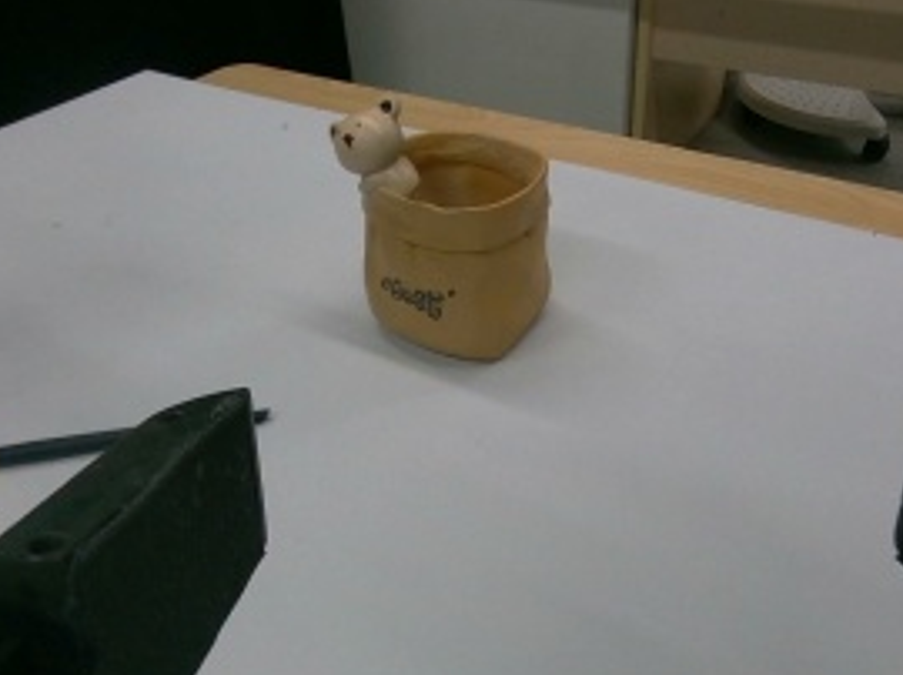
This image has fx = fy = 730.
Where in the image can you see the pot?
column 459, row 252
